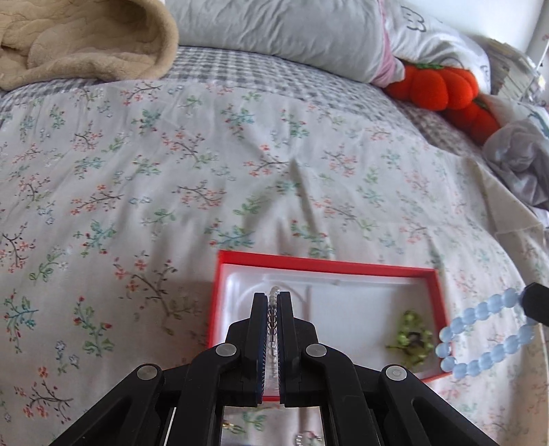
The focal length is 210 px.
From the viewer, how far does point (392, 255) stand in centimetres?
26.0

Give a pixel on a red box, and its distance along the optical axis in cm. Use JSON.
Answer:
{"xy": [436, 297], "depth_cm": 17.5}

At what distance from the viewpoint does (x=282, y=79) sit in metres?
0.42

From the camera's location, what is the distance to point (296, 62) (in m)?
0.56

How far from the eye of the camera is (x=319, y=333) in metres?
0.16

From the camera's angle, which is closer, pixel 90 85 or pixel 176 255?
pixel 176 255

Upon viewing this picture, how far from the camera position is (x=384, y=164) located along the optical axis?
0.37 meters

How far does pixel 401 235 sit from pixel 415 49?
0.69 metres

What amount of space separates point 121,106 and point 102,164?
0.10 m

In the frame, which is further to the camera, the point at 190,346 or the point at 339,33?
the point at 339,33

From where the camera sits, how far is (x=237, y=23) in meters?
0.43

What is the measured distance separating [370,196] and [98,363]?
363 mm

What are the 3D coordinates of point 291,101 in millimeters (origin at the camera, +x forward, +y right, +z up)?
(351, 25, 198)

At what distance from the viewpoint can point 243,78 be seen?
36.6 centimetres

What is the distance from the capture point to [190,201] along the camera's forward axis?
0.25 metres

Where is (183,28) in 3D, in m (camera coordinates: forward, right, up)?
(0.421, -0.216, 0.476)

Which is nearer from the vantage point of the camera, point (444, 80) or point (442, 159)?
point (442, 159)

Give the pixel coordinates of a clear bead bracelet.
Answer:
(273,329)

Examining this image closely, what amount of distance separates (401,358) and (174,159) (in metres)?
0.32
